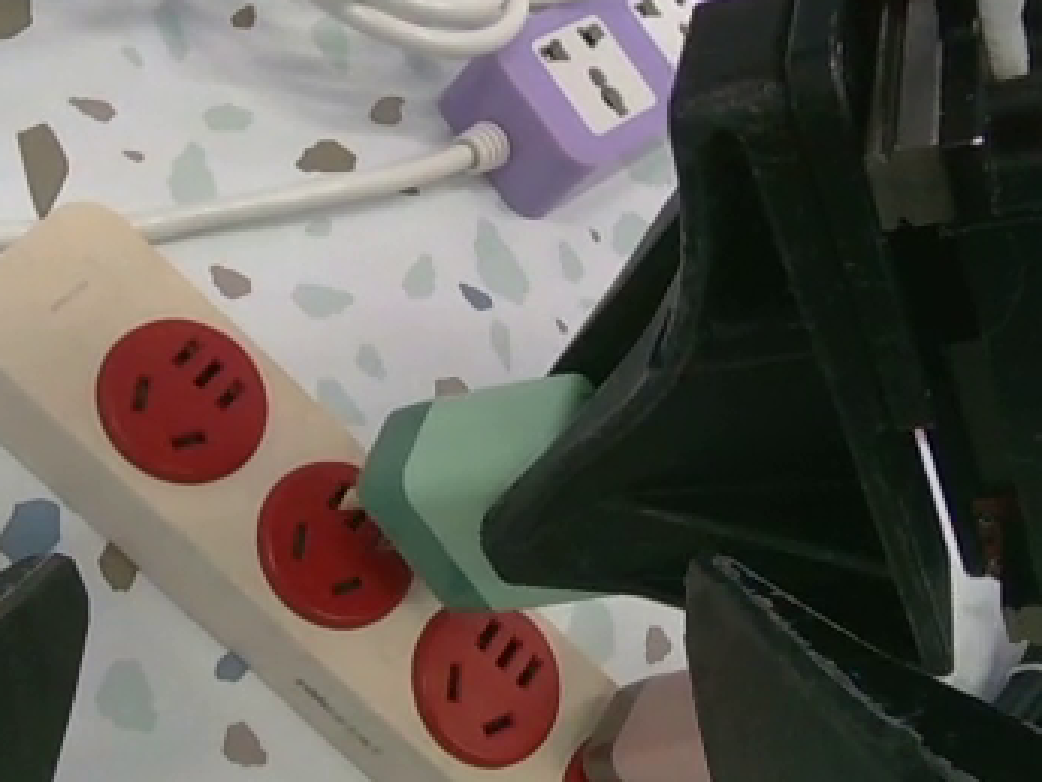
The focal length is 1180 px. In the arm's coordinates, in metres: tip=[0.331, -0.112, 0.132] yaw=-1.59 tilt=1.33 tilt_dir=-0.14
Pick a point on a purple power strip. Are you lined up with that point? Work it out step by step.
Purple power strip: pixel (508, 89)
Spot straight below the gripper: (137, 733)
Error right in the picture ≈ 0.077 m
Error up in the picture ≈ 0.181 m
Picture right, in the arm's axes = (cos(yaw), sin(yaw)) = (cos(-1.59), sin(-1.59)) = (-0.019, -1.000)
Picture up, in the arm's axes = (-sin(yaw), cos(yaw)) = (1.000, -0.019)
Move = error right · picture right + error up · picture up = 0.077 · (-0.019, -1.000) + 0.181 · (1.000, -0.019) = (0.180, -0.080) m
Goal = tip + move = (0.331, -0.112) + (0.180, -0.080) = (0.511, -0.192) m
Length of the move = √(0.180² + (-0.080)²) = 0.197 m
Lined up (within 0.02 m)? 0.197 ≥ 0.02, so no
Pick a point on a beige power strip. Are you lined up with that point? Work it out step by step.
Beige power strip: pixel (234, 451)
Spot straight below the gripper: (137, 733)
Error right in the picture ≈ 0.006 m
Error up in the picture ≈ 0.054 m
Picture right, in the arm's axes = (cos(yaw), sin(yaw)) = (cos(-1.59), sin(-1.59)) = (-0.019, -1.000)
Picture up, in the arm's axes = (-sin(yaw), cos(yaw)) = (1.000, -0.019)
Move = error right · picture right + error up · picture up = 0.006 · (-0.019, -1.000) + 0.054 · (1.000, -0.019) = (0.054, -0.007) m
Goal = tip + move = (0.331, -0.112) + (0.054, -0.007) = (0.385, -0.119) m
Length of the move = √(0.054² + (-0.007)²) = 0.054 m
Lined up (within 0.02 m)? 0.054 ≥ 0.02, so no
